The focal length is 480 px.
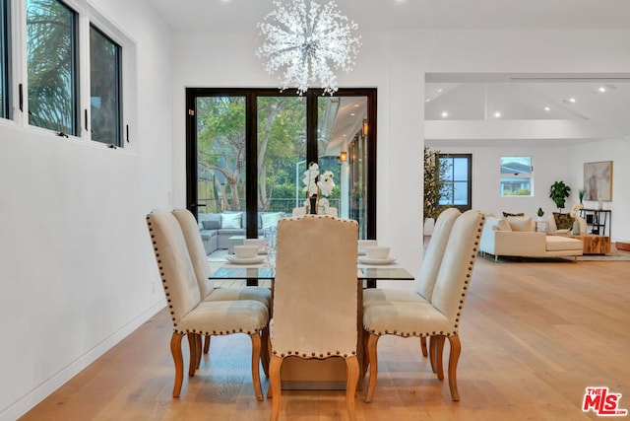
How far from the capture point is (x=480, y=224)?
8.18 ft

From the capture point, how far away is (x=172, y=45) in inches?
211

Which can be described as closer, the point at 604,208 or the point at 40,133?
the point at 40,133

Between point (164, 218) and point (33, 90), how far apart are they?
1123mm

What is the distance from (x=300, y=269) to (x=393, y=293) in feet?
3.69

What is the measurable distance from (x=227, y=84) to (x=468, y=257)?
3793mm

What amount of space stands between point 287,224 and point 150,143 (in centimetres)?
291

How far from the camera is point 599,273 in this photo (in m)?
7.11

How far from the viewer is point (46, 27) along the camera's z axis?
2977 millimetres

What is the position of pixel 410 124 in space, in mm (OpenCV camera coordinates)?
(1060, -946, 5281)

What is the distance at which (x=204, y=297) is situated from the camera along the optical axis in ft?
10.2

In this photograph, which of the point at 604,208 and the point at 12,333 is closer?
the point at 12,333

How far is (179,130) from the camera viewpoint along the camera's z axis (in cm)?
543

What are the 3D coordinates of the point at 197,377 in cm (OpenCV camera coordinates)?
(-74, 104, 300)

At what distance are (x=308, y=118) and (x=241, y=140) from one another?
0.82 metres

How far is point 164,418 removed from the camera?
2.42 meters

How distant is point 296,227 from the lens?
7.20 ft

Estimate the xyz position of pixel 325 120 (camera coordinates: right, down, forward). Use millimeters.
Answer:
(121, -1049, 5598)

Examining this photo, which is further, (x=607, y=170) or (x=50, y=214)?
(x=607, y=170)

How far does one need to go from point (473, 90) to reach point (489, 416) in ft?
36.2

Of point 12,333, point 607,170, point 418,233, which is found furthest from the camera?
point 607,170

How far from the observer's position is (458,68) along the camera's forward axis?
5.29 metres

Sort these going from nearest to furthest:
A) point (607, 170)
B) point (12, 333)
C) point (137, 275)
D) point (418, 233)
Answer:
point (12, 333), point (137, 275), point (418, 233), point (607, 170)
